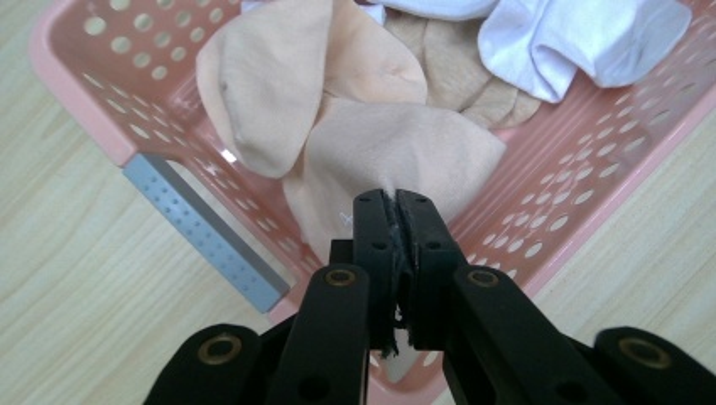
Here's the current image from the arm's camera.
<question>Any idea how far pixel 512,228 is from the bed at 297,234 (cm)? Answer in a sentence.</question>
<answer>This image doesn't seem to have a bed in it.</answer>
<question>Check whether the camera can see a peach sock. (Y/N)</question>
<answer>Y</answer>
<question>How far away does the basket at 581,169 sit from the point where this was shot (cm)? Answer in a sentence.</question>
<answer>Relative to the camera, the basket at 581,169 sits at a depth of 17.1 centimeters.</answer>
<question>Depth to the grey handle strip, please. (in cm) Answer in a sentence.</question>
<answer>The grey handle strip appears at a camera distance of 13.8 centimeters.</answer>
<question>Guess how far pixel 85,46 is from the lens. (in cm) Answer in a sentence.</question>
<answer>The estimated depth of pixel 85,46 from the camera is 15.8 centimeters.</answer>
